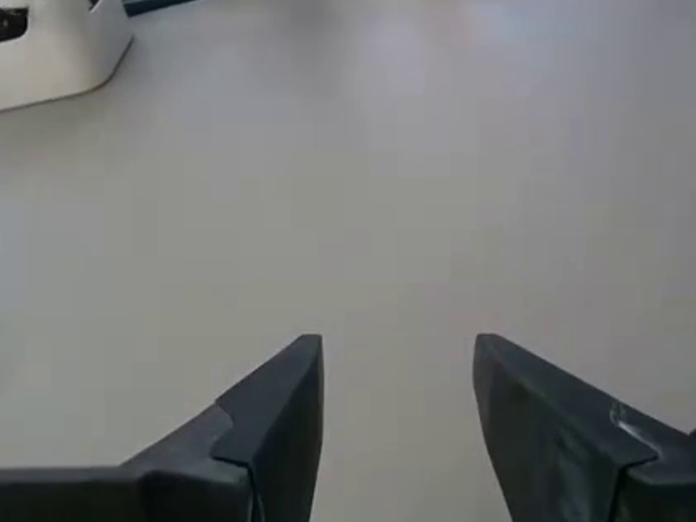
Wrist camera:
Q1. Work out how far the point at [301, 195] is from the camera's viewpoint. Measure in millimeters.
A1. ~311 mm

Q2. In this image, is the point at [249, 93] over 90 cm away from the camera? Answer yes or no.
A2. no

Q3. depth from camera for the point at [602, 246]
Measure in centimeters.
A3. ~24.1 cm

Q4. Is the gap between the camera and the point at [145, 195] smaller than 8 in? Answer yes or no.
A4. no

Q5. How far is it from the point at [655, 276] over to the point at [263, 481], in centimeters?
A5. ~21.5 cm

